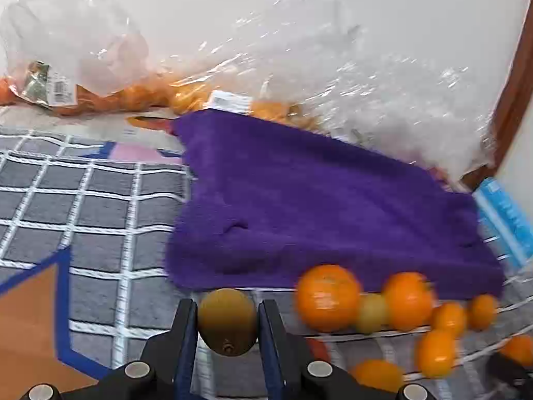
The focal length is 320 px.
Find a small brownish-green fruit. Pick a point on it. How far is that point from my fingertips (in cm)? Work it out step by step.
Where the fingertips would meet: pixel (225, 311), depth ≈ 13.1 cm
Small brownish-green fruit: pixel (227, 316), depth ≈ 11.0 cm
Ahead = object depth − fingertip depth = 11.0 − 13.1 = -2.1 cm
Right of the fingertips ≈ 0.0 cm
Down from the fingertips ≈ -0.4 cm
Distance = √(ahead² + right² + down²) = √((-2.1)² + 0.0² + (-0.4)²) = 2.1 cm
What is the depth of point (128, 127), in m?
0.32
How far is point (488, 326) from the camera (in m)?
0.20
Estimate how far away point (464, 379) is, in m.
0.17
